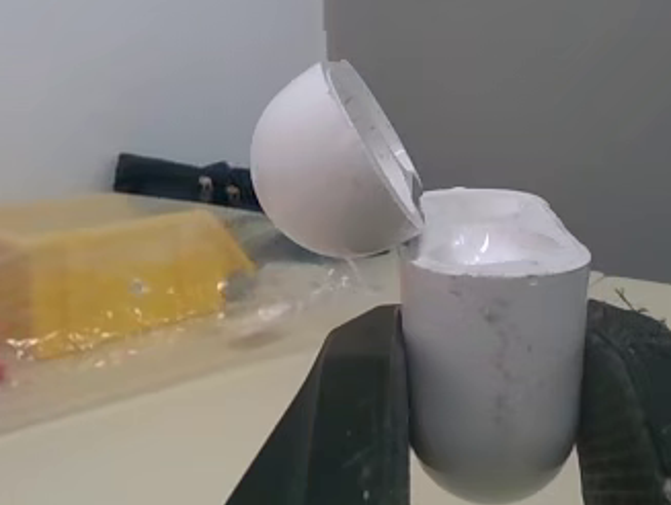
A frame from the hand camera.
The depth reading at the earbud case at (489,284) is 77 millimetres.
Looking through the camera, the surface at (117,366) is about 461 millimetres away.
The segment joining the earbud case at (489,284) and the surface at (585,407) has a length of 18 millimetres.
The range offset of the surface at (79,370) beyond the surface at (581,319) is 371 millimetres.
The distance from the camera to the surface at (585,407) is 82 millimetres.
